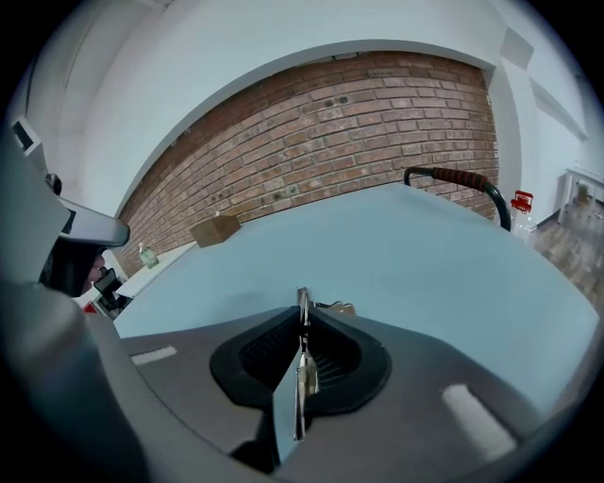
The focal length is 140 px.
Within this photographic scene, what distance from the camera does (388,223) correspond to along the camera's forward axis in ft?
1.01

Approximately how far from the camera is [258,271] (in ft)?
0.99

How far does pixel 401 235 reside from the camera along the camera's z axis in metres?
0.25

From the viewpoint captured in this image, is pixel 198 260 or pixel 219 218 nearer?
pixel 198 260

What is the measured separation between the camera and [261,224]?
2.079 feet

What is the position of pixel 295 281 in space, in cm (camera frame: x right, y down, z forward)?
(-1.4, 7.2, 23.8)

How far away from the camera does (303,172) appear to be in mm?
655

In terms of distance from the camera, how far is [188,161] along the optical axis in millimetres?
671

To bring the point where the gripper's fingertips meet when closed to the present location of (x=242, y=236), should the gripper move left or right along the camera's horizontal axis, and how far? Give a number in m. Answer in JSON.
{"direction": "left", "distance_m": 0.255}

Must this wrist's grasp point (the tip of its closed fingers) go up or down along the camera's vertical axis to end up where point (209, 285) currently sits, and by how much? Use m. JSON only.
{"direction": "down", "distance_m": 0.061}

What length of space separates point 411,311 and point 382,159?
69.5 centimetres

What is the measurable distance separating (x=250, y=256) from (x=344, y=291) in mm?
284

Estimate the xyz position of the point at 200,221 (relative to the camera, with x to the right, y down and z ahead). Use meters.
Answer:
(-0.718, -0.129, 0.855)

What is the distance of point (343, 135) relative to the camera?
0.55 metres

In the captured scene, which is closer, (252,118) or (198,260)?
(198,260)

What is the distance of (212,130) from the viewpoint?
1.911ft

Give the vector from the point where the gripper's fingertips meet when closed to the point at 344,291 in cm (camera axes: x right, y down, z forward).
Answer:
(6.4, 1.9, 8.2)

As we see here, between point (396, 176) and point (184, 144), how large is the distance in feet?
4.03

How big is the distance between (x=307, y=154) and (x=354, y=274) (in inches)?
24.25

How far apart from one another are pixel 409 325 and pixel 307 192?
2.223ft

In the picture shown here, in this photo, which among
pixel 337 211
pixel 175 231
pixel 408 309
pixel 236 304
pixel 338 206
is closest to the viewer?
pixel 408 309

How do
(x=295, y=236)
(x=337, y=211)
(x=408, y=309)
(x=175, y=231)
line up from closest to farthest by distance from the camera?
(x=408, y=309)
(x=295, y=236)
(x=337, y=211)
(x=175, y=231)

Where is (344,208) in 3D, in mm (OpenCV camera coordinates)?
(145, -113, 489)

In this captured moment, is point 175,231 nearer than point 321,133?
No

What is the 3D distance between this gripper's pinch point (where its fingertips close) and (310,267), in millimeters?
154

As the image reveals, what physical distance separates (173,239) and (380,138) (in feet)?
5.33

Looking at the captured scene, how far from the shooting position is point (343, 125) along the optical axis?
532mm
